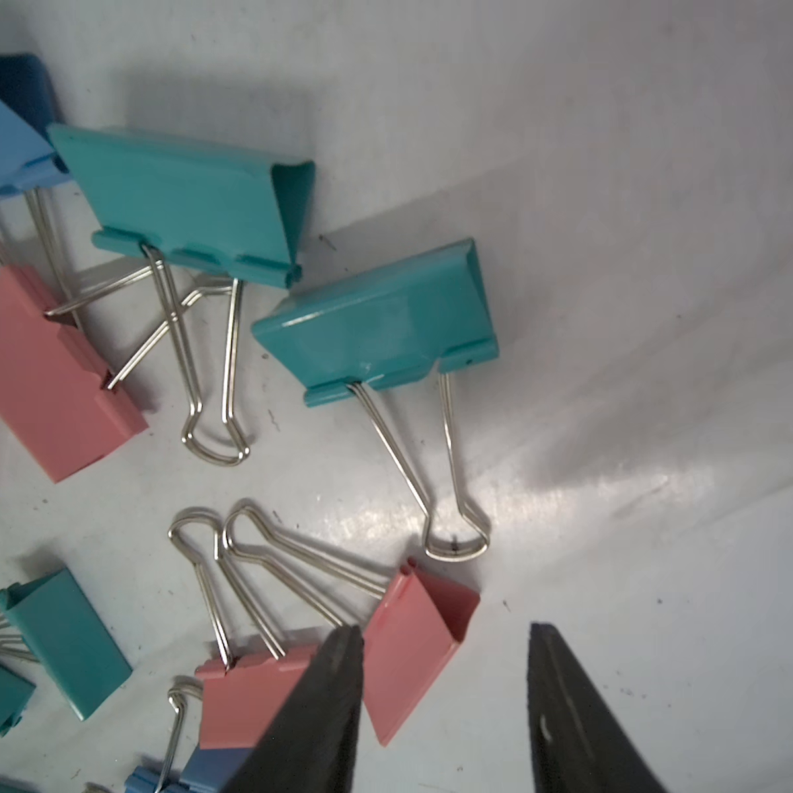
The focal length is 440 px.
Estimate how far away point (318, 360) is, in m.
0.105
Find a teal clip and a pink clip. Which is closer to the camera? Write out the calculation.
Teal clip: at (48, 609), depth ≈ 15.8 cm
Pink clip: at (31, 361), depth ≈ 12.1 cm
Depths: 12.1 < 15.8
Answer: pink clip
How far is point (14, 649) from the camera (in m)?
0.185
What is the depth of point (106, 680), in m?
0.170
